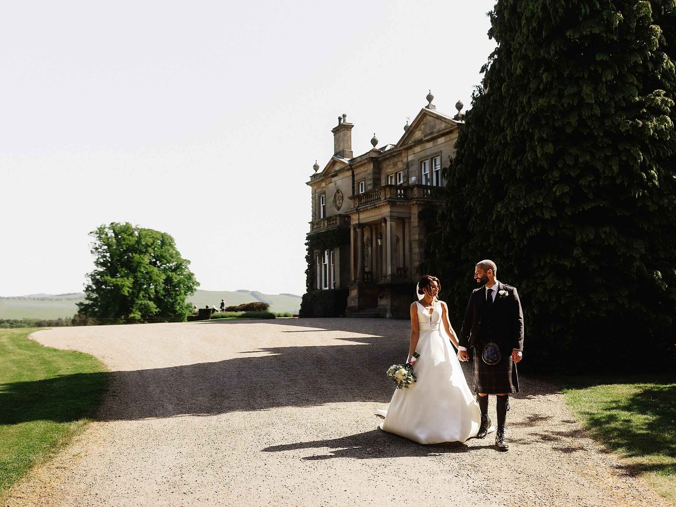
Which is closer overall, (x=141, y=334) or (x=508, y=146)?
(x=508, y=146)

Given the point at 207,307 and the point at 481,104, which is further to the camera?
the point at 207,307

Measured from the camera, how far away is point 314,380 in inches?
455

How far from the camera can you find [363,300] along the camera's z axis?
32302 millimetres

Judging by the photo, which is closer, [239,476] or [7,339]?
[239,476]

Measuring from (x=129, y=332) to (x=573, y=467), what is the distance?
19638mm

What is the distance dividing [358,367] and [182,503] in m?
8.14

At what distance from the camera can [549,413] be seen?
351 inches

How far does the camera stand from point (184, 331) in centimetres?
2205

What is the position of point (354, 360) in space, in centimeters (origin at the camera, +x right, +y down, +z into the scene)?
(40, 259, 1397)

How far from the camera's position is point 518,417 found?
28.3 ft

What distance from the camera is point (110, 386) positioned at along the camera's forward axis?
11238 millimetres

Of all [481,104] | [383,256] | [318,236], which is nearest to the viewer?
[481,104]

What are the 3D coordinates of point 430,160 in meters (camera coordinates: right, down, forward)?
(5.08, -5.08, 31.65)

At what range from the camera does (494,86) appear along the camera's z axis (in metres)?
13.8

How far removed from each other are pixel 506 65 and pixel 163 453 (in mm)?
11088

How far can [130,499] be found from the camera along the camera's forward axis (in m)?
5.30

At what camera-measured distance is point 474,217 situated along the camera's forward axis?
13256 mm

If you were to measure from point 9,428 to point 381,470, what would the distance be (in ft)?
18.0

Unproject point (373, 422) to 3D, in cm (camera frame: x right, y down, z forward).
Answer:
(50, 238, 813)

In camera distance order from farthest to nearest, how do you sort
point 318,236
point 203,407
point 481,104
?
1. point 318,236
2. point 481,104
3. point 203,407

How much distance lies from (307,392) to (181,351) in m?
6.88

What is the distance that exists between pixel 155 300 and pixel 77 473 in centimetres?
4669
